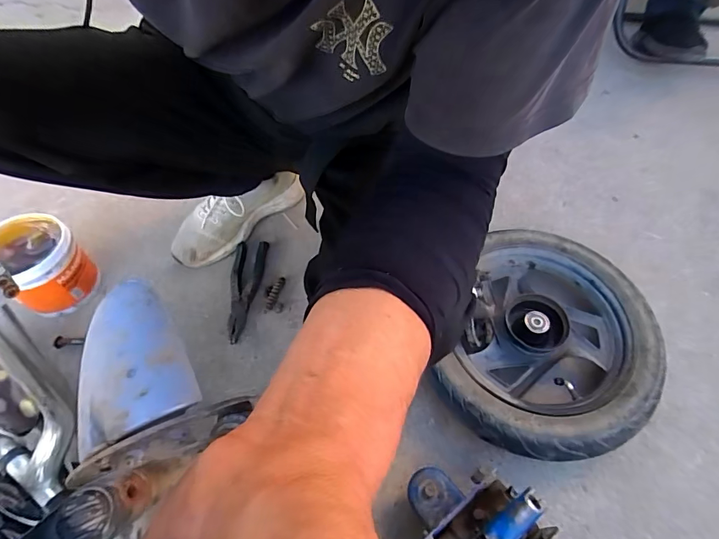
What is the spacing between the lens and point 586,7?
0.207 metres

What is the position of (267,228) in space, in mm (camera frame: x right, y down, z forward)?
(-167, -75, 781)

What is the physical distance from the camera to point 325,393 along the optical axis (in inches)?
6.02

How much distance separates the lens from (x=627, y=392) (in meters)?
0.517

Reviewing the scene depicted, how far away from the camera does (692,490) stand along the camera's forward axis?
53.3 centimetres

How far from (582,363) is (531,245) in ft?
0.630

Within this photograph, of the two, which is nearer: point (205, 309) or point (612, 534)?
point (612, 534)

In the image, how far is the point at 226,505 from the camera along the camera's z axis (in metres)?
0.119

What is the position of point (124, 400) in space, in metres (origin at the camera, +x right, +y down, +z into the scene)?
(-0.179, 0.101, 0.336)

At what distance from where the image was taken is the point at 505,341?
1.914 feet

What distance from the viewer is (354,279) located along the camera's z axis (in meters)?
0.205

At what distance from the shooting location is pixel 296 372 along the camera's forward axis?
16.8 cm

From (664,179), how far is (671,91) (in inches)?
12.92

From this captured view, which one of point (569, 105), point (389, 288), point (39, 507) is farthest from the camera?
point (39, 507)

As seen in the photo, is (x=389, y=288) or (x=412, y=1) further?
(x=412, y=1)

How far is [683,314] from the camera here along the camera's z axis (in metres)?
0.632

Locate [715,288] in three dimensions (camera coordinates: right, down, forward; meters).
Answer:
(0.566, 0.030, 0.621)

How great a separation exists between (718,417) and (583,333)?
0.223 m

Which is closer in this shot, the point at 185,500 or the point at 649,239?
the point at 185,500

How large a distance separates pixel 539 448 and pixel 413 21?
475 mm

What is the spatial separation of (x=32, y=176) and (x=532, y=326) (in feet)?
2.013

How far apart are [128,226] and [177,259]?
14.9 centimetres

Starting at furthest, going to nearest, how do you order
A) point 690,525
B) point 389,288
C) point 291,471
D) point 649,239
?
point 649,239
point 690,525
point 389,288
point 291,471
